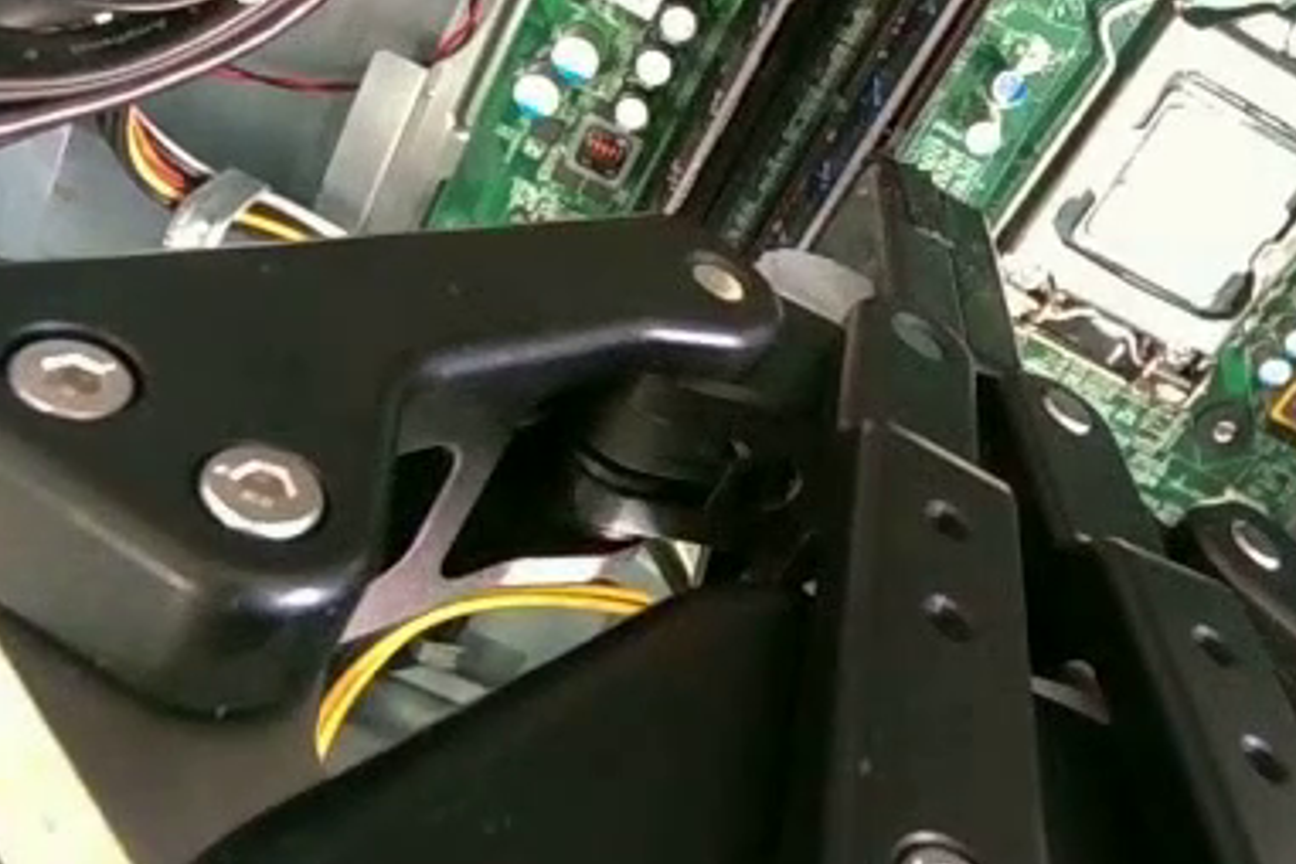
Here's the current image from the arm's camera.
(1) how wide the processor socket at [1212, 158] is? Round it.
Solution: Something like 5 centimetres.
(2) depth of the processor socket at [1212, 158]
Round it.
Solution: It's 23 centimetres away.
